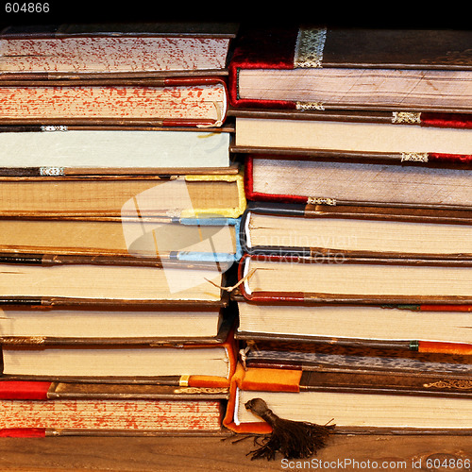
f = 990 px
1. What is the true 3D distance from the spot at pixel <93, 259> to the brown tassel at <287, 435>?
About 22.4 cm
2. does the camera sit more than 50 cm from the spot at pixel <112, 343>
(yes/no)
Yes
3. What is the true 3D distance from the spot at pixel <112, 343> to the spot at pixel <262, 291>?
About 13.9 cm
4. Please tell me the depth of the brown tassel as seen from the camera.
About 84.5 cm
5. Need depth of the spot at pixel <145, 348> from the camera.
About 87.3 cm
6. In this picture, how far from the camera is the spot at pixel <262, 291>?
About 84.9 cm
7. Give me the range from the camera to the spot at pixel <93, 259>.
About 84.1 cm
